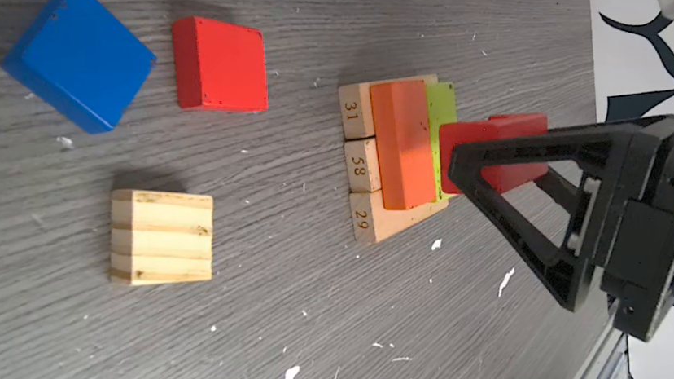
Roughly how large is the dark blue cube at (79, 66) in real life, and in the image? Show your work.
Actual size ≈ 3.2 cm
Edge pixels: (50, 104), (117, 19)
Size in pixels = √((117 − 50)² + (104 − 19)²) = 108 px
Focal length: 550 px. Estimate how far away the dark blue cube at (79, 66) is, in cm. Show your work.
Distance from the camera = focal length × actual size ÷ size in pixels = 550 × 3.2 ÷ 108 = 16.3 cm
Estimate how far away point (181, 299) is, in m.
0.20
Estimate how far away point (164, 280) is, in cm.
18.5
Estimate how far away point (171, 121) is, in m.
0.20
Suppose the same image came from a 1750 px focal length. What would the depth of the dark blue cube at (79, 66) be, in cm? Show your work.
Distance from the camera = focal length × actual size ÷ size in pixels = 1750 × 3.2 ÷ 108 = 51.9 cm
